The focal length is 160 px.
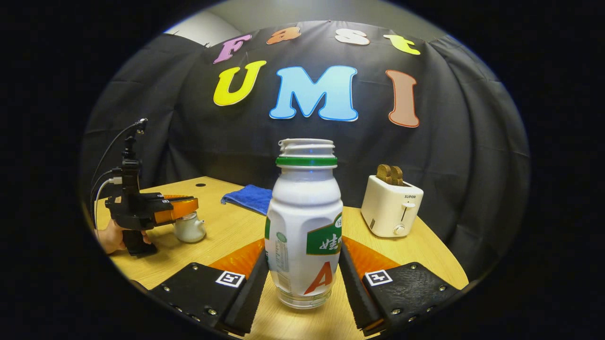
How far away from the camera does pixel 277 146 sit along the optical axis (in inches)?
23.79

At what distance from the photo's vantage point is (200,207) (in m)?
0.433

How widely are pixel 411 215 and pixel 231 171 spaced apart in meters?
0.759

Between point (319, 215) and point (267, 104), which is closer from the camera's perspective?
point (319, 215)

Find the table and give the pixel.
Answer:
(227, 232)

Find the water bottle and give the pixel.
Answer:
(304, 221)

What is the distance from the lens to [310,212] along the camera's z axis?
8.5 centimetres

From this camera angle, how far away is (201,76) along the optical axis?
645 mm

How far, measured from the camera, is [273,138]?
600 millimetres

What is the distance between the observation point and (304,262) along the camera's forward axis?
0.085 metres

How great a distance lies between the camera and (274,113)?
1.886ft

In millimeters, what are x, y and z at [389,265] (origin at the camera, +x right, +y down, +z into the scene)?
(61, 74, 75)

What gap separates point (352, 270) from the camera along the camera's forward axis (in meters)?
0.078

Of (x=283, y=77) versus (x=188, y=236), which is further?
(x=283, y=77)

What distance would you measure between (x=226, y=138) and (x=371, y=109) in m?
0.668

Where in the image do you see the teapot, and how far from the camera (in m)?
[188,227], 0.230 m

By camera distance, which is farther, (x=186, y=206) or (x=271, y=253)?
(x=186, y=206)

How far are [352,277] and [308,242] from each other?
0.141ft

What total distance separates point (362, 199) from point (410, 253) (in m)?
0.337

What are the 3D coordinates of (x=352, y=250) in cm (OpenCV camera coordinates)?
(4.1, 7.2, 10.5)
